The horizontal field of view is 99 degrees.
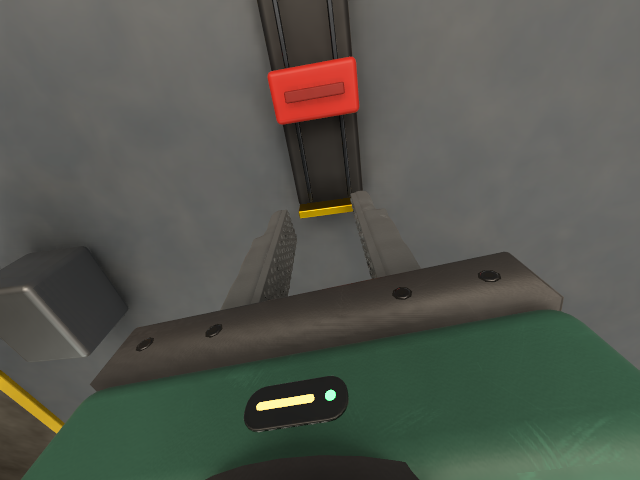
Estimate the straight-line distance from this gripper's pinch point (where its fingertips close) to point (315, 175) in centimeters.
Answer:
3.4

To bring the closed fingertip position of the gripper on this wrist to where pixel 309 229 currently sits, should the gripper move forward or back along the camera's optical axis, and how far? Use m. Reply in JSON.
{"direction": "forward", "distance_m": 0.048}

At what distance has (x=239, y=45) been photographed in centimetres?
16.8

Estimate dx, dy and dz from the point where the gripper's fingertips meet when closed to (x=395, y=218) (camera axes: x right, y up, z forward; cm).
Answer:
(6.1, 0.3, 4.2)

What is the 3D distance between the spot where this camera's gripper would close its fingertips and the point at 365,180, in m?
0.052

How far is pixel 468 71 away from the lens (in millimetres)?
174

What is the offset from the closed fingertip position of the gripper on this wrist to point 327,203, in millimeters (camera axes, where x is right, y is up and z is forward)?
(4, 12, 16)

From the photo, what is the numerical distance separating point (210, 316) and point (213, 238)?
0.173 meters

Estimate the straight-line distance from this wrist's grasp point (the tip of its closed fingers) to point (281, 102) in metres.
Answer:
0.074

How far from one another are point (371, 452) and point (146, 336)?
7.0 cm

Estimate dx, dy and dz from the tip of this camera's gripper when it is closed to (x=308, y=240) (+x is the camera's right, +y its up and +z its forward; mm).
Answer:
(-12, -16, 54)

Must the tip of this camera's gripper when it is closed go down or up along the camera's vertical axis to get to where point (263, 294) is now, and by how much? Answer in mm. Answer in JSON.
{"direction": "down", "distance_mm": 36}

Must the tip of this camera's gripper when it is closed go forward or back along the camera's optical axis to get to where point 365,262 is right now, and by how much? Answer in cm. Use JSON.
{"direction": "forward", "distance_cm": 6.5}

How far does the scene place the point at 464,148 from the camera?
19.8 centimetres

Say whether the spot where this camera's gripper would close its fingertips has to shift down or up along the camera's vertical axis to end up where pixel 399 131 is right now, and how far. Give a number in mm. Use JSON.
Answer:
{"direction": "up", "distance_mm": 61}

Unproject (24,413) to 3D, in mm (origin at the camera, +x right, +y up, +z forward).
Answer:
(-2182, -1281, 2014)

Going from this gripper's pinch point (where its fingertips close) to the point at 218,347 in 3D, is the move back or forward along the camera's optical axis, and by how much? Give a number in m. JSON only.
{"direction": "back", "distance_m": 0.118}

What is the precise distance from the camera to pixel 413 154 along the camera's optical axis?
20.0 cm

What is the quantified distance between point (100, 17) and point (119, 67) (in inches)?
0.99

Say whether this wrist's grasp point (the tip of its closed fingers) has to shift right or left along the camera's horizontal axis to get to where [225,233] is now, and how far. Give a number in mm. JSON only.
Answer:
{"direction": "left", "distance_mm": 84}
